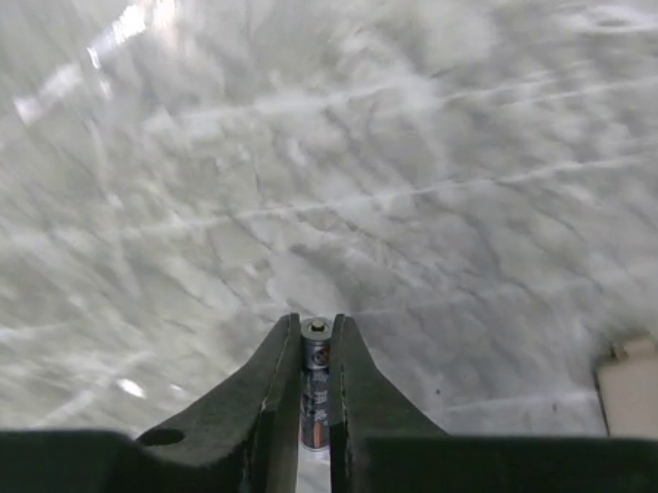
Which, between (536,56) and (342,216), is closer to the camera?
(536,56)

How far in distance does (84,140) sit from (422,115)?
9.2 centimetres

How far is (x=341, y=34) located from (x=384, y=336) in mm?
87

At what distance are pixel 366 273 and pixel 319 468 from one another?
0.128 meters

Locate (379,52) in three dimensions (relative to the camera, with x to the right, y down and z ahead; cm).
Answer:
(1.3, -4.8, 14.4)

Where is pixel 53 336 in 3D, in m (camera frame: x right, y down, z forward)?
(-0.089, 0.029, 0.187)

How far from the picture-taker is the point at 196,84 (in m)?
0.151

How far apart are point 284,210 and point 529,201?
67mm

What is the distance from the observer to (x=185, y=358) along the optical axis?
185 millimetres

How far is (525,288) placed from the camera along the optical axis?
16.6cm

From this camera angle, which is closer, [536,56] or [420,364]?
[536,56]

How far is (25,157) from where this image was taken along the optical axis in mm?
163

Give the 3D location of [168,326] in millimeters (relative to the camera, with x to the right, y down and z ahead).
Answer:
(-50, 25, 181)

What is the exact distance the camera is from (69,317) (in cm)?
18.3

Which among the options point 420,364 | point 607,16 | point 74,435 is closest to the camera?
point 74,435

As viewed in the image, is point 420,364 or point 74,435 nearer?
point 74,435

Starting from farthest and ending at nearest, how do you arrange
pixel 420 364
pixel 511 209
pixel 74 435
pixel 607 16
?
pixel 420 364 > pixel 511 209 > pixel 607 16 > pixel 74 435

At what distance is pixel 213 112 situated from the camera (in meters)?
0.154

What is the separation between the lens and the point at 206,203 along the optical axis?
0.164 metres

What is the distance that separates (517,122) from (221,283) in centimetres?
9.5

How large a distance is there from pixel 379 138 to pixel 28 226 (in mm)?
106

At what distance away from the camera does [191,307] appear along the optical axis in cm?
17.8

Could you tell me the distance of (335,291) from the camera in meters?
0.171
